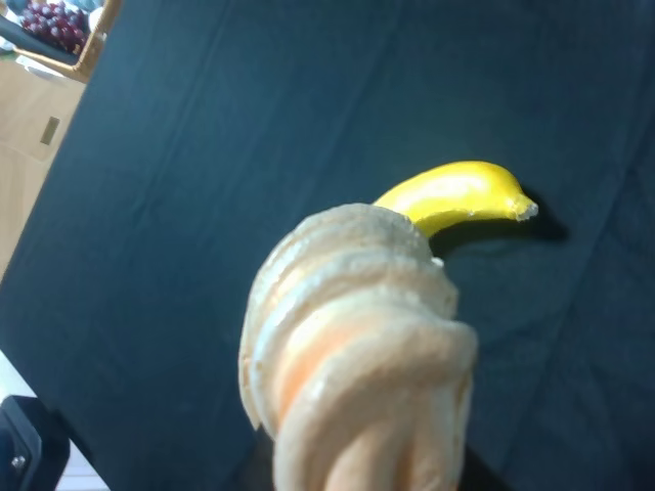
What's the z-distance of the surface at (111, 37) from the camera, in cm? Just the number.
67.3
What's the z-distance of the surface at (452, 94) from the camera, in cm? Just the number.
38.7
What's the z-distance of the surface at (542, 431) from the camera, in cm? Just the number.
30.1
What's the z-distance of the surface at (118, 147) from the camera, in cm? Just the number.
59.7
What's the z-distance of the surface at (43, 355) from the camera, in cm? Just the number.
57.5
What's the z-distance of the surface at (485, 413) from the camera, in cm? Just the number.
32.0
